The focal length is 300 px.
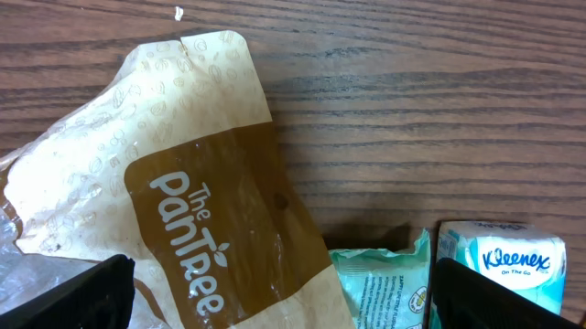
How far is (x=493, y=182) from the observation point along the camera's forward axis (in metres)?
0.16

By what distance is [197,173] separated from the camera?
0.364 feet

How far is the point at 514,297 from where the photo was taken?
0.07 metres

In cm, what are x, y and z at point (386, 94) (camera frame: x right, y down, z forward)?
(4.8, -3.4, 14.9)

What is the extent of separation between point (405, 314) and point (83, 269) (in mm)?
138

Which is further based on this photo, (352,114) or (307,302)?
(352,114)

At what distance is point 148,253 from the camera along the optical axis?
0.349ft

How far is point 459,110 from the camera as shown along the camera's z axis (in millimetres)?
151

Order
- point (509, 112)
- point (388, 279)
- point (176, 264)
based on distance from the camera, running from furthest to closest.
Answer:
point (509, 112) > point (388, 279) > point (176, 264)

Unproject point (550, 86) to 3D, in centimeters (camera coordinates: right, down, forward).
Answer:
(13.3, -3.9, 15.0)

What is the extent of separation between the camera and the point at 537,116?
0.15 m

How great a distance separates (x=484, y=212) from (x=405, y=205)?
0.04 metres

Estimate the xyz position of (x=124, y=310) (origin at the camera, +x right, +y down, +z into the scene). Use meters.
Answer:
(-0.050, 0.045, 0.089)

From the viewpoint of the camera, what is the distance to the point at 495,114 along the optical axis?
152mm

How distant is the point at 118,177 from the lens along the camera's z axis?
10.7cm

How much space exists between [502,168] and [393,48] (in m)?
0.09

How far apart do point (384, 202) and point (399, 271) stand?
0.04 m

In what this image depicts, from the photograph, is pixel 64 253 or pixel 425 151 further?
pixel 425 151

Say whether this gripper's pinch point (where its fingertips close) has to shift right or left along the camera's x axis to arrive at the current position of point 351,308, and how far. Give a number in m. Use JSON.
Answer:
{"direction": "right", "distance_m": 0.027}

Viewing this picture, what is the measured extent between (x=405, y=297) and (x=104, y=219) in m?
0.13

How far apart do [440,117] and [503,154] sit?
4.0 centimetres

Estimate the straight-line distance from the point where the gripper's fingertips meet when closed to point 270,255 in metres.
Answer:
0.02

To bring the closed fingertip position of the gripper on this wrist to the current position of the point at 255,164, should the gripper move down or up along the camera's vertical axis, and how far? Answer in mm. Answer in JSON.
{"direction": "up", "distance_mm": 34}

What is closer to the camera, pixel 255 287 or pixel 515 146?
pixel 255 287

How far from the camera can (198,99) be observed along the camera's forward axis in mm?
116

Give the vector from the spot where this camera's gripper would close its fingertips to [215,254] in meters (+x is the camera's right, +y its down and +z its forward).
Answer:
(-0.027, -0.001, 0.014)

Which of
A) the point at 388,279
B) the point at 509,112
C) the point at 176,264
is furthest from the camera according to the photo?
the point at 509,112
